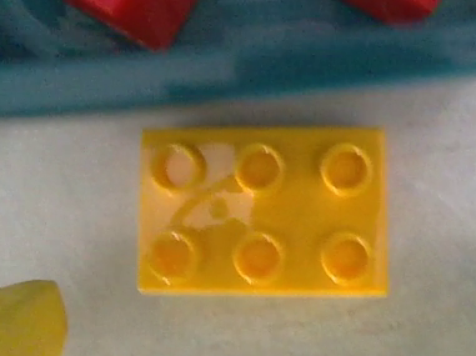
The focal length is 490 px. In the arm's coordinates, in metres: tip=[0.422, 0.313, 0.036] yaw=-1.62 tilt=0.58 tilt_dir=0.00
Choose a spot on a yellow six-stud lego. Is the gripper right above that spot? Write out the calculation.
Yellow six-stud lego: pixel (264, 211)
Going straight down, the gripper lands at: (284, 304)
Error right in the picture ≈ -0.003 m
Error up in the picture ≈ 0.018 m
Picture right, in the arm's axes = (cos(yaw), sin(yaw)) = (cos(-1.62), sin(-1.62)) = (-0.049, -0.999)
Picture up, in the arm's axes = (-sin(yaw), cos(yaw)) = (0.999, -0.049)
Move = error right · picture right + error up · picture up = -0.003 · (-0.049, -0.999) + 0.018 · (0.999, -0.049) = (0.018, 0.002) m
New position = tip + move = (0.422, 0.313) + (0.018, 0.002) = (0.440, 0.315) m
Length of the move = √(0.018² + 0.002²) = 0.018 m
Lined up (within 0.02 m)? 0.018 < 0.02, so yes
